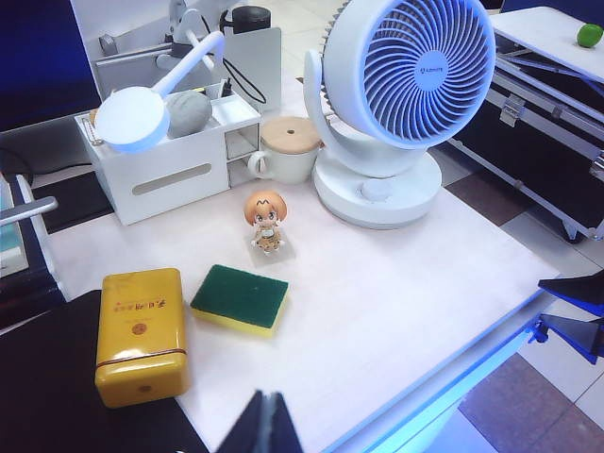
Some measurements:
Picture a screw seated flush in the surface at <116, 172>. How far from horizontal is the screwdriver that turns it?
0°
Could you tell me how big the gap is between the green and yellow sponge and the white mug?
0.192m
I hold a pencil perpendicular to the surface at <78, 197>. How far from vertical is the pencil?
0°
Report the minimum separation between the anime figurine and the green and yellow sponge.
0.048m
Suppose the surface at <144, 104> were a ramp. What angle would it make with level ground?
25°
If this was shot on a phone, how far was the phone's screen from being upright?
44°
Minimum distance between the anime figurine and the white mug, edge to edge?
0.124m
